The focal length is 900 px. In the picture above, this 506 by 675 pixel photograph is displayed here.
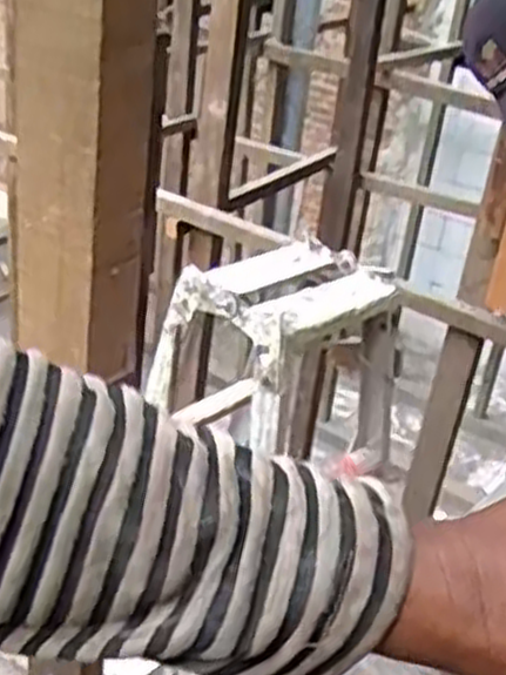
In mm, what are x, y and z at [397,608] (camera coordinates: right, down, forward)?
(39, 74, 241)

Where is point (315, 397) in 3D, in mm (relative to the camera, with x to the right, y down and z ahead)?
(92, 90, 1341)

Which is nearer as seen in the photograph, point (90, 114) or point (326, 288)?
point (90, 114)

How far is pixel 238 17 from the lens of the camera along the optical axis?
181.4 cm

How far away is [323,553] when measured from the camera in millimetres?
239

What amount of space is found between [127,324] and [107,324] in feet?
0.050

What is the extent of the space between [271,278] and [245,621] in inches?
46.12

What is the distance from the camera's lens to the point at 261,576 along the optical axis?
23.3cm

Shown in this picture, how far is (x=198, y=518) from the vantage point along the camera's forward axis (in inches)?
9.25

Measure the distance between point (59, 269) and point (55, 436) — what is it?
337 millimetres

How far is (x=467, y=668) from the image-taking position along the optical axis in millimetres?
251

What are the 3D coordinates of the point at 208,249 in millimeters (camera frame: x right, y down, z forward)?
(-100, -194, 2018)

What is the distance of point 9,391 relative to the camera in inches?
9.09

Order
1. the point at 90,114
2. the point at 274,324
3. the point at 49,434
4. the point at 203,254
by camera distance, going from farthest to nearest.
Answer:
1. the point at 203,254
2. the point at 274,324
3. the point at 90,114
4. the point at 49,434

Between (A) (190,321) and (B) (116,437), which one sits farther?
(A) (190,321)

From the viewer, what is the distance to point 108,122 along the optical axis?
1.668 ft

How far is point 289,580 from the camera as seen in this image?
23.4cm

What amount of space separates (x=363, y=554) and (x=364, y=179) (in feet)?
7.959

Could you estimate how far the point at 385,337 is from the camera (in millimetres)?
1404

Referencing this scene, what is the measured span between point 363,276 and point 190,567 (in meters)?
1.193

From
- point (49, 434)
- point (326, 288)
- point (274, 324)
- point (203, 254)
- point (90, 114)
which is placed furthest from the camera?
point (203, 254)

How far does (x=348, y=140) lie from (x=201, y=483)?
2.274 m

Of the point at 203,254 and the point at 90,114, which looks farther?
the point at 203,254
